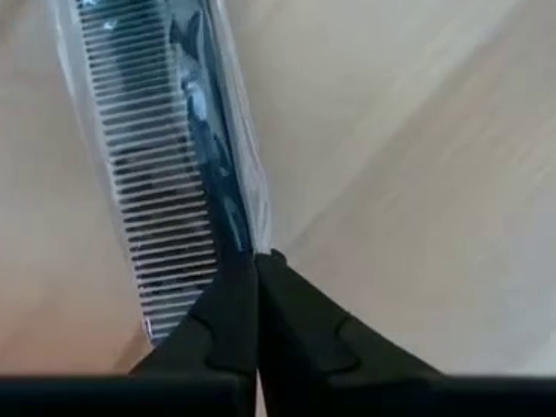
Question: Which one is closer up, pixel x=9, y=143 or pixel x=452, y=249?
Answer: pixel x=9, y=143

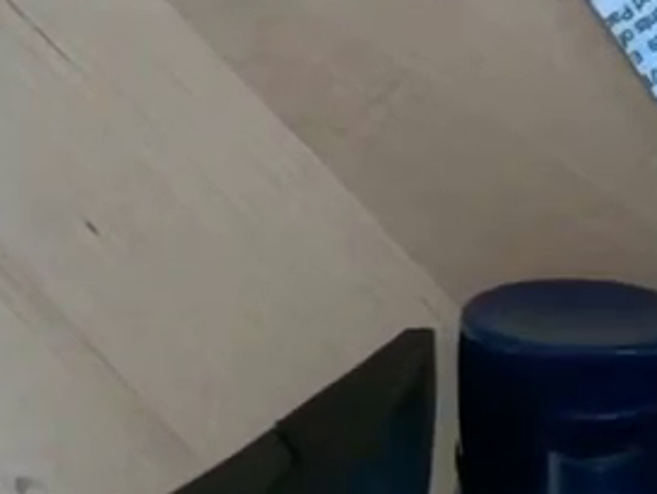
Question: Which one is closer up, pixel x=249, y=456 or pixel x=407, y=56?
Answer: pixel x=249, y=456

